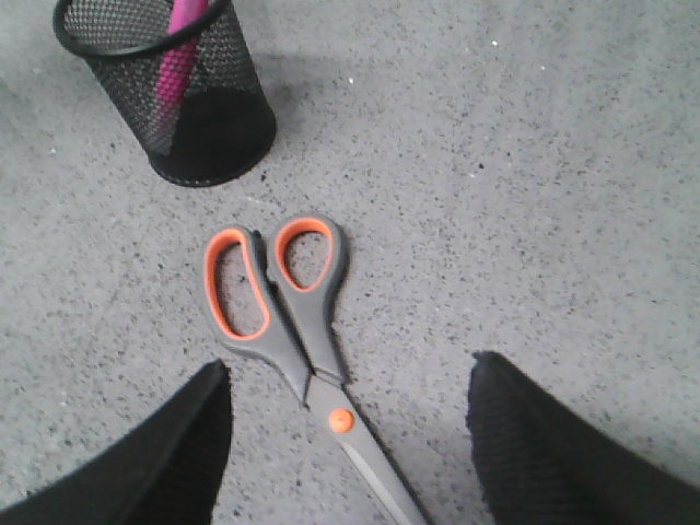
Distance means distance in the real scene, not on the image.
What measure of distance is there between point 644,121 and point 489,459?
0.263m

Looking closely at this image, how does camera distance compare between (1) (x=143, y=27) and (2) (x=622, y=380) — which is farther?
(1) (x=143, y=27)

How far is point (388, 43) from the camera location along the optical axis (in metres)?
0.371

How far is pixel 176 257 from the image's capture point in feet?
0.968

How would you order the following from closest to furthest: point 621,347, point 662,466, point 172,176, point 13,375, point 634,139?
1. point 662,466
2. point 621,347
3. point 13,375
4. point 634,139
5. point 172,176

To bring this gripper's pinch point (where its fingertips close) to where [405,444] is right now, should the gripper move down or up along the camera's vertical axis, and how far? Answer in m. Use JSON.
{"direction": "down", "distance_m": 0.049}

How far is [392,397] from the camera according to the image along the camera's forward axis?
0.235 m

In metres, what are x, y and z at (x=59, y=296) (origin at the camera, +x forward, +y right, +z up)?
(0.291, -0.159, -0.025)

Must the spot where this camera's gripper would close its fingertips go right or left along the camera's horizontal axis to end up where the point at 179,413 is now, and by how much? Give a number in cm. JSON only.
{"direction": "left", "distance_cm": 2.9}

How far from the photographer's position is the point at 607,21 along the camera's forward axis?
350 mm

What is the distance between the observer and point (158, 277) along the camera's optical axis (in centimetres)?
28.9

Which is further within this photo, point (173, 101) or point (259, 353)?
point (173, 101)

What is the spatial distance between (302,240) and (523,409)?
0.211 meters

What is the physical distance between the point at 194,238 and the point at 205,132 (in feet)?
0.196

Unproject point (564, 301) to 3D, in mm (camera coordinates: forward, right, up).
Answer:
(248, 97, -23)

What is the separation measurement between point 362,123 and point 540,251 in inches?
5.34

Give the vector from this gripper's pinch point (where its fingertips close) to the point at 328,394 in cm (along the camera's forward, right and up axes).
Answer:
(11.7, -1.2, -3.1)

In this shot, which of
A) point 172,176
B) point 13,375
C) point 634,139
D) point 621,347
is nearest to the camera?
point 621,347

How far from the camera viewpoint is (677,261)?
0.250 metres

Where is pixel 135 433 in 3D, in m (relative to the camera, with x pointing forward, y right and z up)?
(0.084, -0.034, -0.029)

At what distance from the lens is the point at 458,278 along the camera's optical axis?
262 mm

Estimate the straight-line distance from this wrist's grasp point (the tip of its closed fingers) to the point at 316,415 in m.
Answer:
0.122

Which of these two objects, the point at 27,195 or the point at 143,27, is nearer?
the point at 143,27

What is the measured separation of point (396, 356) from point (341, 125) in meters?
0.156

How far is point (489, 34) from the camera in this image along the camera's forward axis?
0.360 m

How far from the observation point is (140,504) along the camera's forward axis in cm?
6.7

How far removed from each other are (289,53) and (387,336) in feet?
0.755
